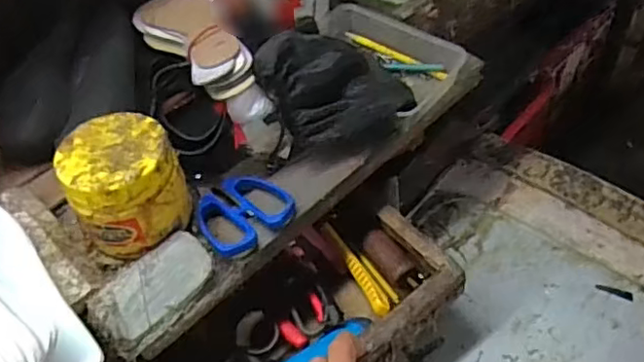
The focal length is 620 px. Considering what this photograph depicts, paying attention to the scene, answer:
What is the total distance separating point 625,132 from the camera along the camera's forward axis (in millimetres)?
1430

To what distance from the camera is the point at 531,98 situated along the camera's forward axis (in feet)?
3.735

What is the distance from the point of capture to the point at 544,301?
2.185ft

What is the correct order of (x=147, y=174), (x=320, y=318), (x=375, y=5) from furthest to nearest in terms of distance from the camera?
(x=375, y=5) → (x=320, y=318) → (x=147, y=174)

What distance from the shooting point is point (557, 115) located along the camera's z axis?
1407 millimetres

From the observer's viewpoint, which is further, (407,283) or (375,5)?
(375,5)

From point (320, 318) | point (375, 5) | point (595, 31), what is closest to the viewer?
point (320, 318)

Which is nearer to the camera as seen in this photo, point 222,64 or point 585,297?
point 222,64

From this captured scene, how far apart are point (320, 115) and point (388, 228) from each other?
0.459 ft

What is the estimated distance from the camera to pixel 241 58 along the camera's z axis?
21.70 inches

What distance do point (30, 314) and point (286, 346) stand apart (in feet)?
0.787

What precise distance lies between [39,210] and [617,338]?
1.890ft

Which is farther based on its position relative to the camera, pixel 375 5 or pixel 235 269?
pixel 375 5

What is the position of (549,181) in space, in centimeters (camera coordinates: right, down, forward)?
(28.0, 0.1, 76.6)

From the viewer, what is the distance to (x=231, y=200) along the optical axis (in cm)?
58.4

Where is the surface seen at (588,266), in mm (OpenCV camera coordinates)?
(295, 94, 690)

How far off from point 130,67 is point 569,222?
1.720ft

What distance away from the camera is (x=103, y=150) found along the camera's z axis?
51.8 centimetres

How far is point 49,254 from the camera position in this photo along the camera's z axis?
20.58 inches

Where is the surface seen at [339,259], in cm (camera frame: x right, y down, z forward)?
(1.9, 8.2, 65.1)

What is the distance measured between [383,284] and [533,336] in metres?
0.166

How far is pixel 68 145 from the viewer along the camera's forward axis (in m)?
0.521

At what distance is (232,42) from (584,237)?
1.487 feet
